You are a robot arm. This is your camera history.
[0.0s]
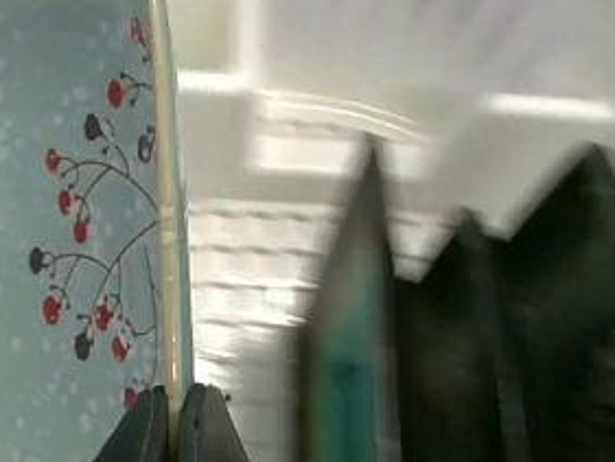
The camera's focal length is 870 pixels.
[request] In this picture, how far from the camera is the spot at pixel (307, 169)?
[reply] It's 0.483 metres away.
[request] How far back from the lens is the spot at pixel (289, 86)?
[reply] The camera is 0.495 metres from the spot at pixel (289, 86).
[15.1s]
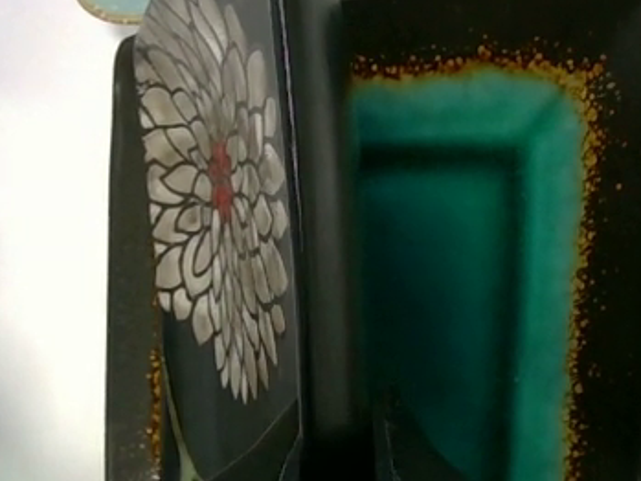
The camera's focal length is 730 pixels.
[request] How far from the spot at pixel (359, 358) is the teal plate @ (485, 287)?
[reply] 0.089 metres
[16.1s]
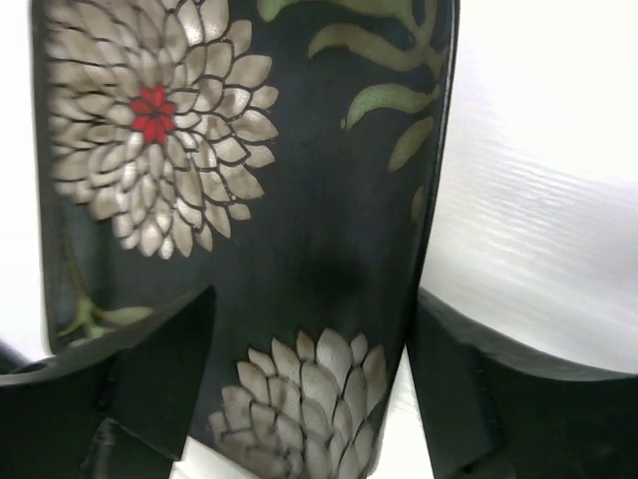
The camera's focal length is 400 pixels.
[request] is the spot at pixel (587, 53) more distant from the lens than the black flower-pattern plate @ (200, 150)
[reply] No
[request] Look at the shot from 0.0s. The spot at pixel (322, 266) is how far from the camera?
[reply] It's roughly 0.410 metres from the lens.
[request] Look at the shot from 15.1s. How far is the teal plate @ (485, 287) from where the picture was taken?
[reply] Depth: 0.191 metres.
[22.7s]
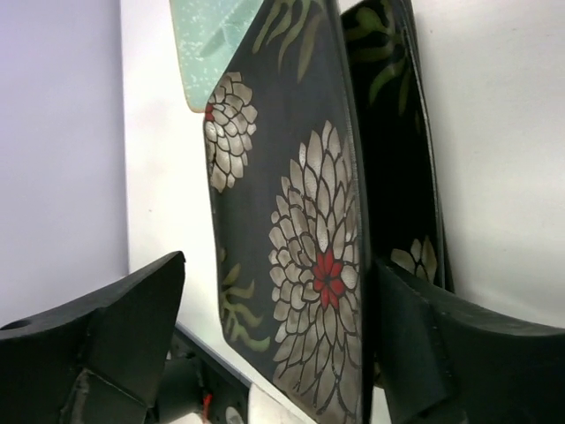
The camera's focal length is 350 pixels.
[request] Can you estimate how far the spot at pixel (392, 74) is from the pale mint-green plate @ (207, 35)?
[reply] About 0.227 metres.
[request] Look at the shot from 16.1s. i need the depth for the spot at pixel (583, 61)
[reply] 0.133 metres or so.
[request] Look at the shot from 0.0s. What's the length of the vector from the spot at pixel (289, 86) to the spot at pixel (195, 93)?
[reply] My estimate is 0.094 metres.
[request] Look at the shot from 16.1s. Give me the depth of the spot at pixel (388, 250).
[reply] I'd say 0.139 metres.
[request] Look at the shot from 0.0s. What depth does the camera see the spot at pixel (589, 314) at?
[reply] Roughly 0.357 metres.
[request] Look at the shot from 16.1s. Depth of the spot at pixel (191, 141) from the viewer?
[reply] It's 0.173 metres away.
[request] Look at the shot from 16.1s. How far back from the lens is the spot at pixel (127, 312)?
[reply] The depth is 0.208 metres.
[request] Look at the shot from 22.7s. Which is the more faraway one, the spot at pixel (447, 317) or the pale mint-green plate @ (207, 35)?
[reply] I'd go with the pale mint-green plate @ (207, 35).
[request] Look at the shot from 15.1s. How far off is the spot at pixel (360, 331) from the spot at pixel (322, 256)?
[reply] Just about 0.014 metres.
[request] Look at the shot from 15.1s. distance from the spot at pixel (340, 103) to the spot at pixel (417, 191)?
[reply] About 0.091 metres.
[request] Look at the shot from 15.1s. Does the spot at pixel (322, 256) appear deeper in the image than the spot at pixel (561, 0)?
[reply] No
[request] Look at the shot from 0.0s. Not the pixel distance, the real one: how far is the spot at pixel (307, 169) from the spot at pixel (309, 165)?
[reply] 0.003 metres
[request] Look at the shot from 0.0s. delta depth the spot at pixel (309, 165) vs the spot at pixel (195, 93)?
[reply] The gap is 0.072 metres.
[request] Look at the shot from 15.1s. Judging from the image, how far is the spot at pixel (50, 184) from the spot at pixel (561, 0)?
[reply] Around 0.254 metres.
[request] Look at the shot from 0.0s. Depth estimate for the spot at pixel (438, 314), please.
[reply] 0.337 metres or so.
